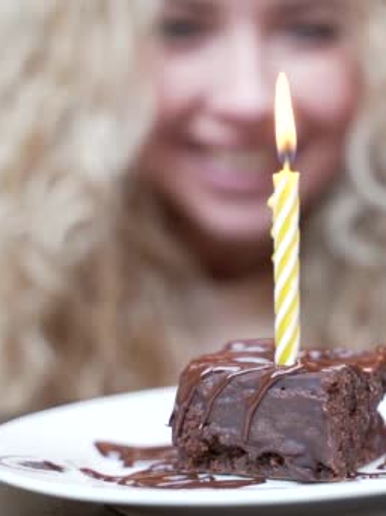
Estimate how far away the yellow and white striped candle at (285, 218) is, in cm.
58.3
